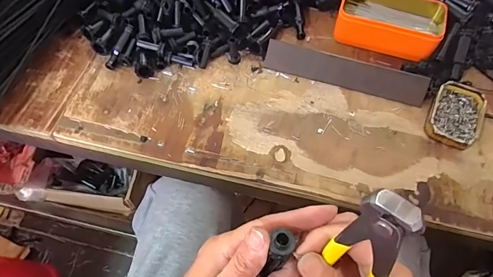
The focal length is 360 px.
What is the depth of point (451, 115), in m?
0.46
